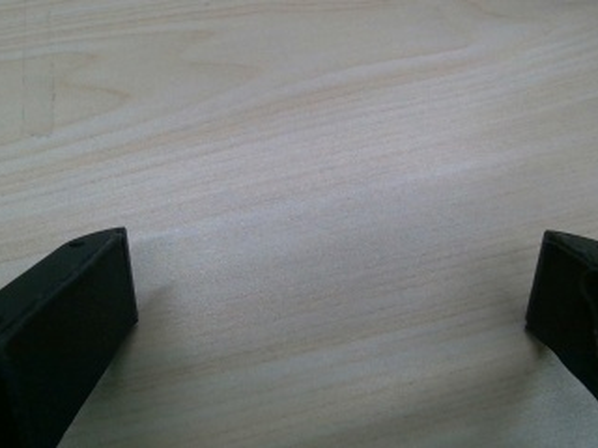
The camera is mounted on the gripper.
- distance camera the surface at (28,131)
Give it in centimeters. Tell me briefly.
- Approximately 14.0 cm.
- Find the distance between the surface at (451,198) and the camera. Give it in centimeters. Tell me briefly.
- Close to 12.9 cm.
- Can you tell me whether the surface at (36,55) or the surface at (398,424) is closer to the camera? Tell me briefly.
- That's the surface at (398,424).
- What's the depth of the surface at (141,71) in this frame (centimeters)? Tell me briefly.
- The depth is 15.3 cm.
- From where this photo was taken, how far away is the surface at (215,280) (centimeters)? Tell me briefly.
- The depth is 11.6 cm.
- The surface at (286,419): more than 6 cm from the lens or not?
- yep
